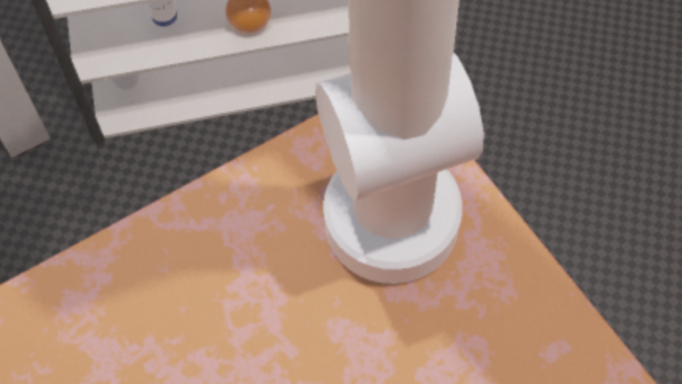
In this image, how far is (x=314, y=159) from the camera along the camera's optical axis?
0.81 m

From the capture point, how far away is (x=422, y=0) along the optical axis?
50.2cm

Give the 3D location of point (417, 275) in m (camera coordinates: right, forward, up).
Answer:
(0.058, 0.752, -0.062)

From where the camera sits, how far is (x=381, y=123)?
0.60 m

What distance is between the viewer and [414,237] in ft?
2.43

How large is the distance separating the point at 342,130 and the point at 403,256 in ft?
0.52

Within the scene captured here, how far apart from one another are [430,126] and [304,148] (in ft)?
0.73

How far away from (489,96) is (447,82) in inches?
54.41

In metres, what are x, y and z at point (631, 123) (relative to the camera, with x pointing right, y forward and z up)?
(0.571, 1.918, 0.134)

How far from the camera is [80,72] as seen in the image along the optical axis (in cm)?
175.9

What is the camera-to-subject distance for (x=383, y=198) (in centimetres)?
68.7

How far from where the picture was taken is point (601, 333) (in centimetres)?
74.0

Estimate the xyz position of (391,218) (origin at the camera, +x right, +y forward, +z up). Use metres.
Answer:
(0.036, 0.710, -0.019)

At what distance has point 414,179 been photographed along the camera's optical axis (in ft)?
2.13

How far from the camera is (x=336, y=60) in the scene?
1.99 meters
